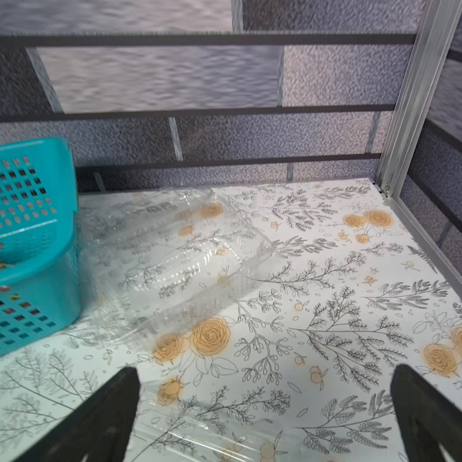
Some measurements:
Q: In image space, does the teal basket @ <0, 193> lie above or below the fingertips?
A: Above
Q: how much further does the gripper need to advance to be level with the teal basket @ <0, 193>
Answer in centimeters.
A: 27.0 cm
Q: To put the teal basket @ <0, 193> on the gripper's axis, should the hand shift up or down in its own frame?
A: Down
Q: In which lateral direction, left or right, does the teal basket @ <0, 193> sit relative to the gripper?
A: Left
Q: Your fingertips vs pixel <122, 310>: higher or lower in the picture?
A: Lower
